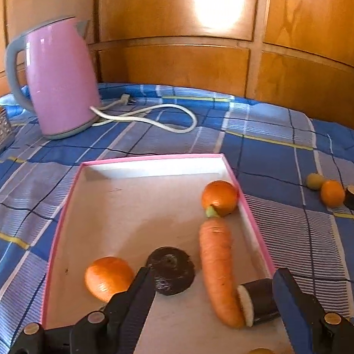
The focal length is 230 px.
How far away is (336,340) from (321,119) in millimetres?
558

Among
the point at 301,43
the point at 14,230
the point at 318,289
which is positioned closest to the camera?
the point at 318,289

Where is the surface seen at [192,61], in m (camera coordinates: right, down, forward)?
(0.027, -0.267, 0.491)

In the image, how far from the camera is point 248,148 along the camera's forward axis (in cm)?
37.1

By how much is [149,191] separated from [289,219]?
172 millimetres

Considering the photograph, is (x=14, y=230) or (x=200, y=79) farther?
(x=200, y=79)

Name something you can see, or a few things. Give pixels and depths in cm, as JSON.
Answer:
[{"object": "pink-rimmed tray", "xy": [120, 217], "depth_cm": 25.2}, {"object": "long orange carrot", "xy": [217, 268], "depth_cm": 17.4}]

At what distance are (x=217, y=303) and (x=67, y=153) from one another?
34.2cm

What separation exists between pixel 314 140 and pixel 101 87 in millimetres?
506

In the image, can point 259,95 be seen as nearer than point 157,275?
No

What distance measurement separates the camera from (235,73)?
1.591 feet

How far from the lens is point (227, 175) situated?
0.892 ft

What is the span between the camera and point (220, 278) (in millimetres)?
168

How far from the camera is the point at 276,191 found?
29.1 cm

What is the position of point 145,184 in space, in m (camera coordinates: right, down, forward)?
(-0.040, 0.009, 0.293)

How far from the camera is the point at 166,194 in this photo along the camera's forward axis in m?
0.28

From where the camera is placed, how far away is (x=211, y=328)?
0.15 m

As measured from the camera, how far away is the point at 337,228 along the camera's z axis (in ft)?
0.77
